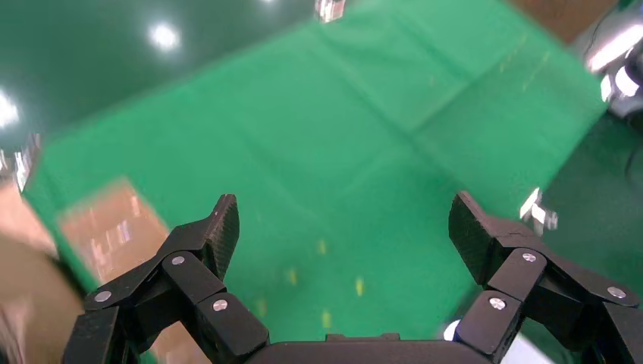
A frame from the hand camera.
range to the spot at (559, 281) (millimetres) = 101
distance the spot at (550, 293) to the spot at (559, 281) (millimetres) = 6
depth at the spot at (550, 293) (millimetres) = 98
